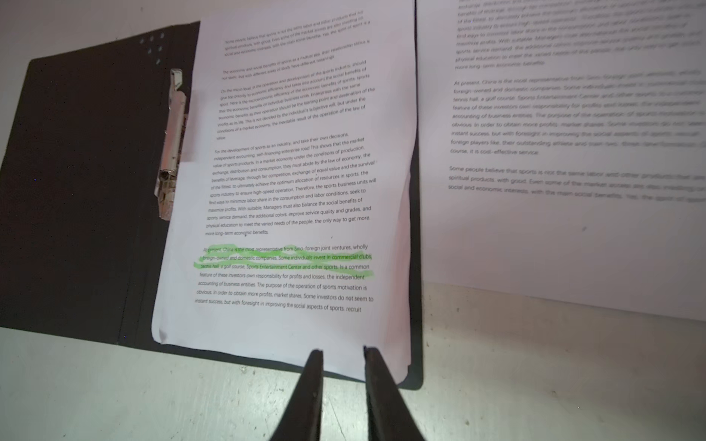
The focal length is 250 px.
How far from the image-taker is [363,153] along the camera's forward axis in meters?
0.20

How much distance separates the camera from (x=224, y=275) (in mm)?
205

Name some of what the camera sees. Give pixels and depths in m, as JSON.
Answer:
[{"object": "files", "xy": [291, 182], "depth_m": 0.209}]

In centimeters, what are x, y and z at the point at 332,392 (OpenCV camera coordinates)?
(-1.5, 11.1, 17.4)

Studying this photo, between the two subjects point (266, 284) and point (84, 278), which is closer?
point (266, 284)

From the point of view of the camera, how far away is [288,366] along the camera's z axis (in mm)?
183

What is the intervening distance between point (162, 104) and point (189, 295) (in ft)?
0.63

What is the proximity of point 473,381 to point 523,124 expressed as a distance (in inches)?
6.44

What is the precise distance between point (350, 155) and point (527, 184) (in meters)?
0.12

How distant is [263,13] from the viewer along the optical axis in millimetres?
248

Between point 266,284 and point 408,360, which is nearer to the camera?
point 408,360

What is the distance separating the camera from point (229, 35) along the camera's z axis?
25.2 cm

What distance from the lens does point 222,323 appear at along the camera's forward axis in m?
0.20

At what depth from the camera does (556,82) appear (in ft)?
0.60

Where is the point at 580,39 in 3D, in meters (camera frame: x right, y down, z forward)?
(0.159, -0.119, 0.183)

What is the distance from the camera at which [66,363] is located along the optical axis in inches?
8.74

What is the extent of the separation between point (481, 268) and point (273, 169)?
175 millimetres

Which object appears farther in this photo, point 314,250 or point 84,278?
point 84,278
